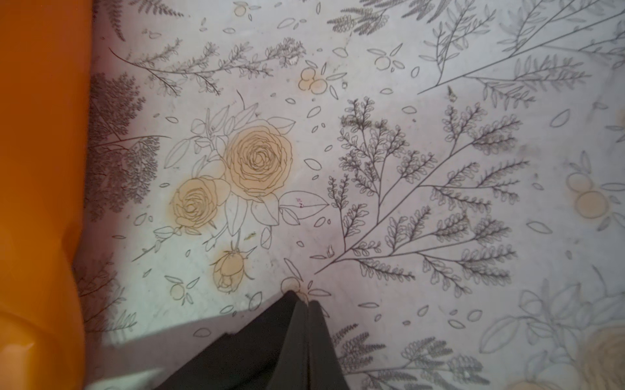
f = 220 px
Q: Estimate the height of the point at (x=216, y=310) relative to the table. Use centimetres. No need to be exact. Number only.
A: 0
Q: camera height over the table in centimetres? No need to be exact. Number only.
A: 11
